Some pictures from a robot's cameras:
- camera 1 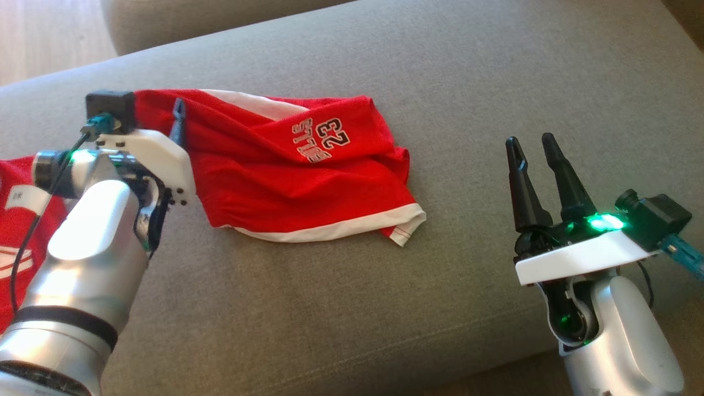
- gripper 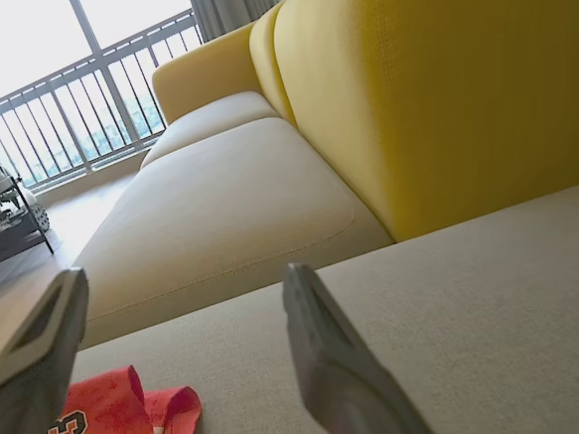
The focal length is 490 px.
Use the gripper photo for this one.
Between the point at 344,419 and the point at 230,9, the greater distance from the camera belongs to the point at 230,9.
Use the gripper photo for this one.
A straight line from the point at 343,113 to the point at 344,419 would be 73.9 cm long.
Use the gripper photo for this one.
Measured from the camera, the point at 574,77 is 60.5 cm away.
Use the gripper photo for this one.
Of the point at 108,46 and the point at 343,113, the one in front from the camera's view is the point at 343,113.
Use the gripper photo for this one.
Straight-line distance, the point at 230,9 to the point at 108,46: 102.5 cm.
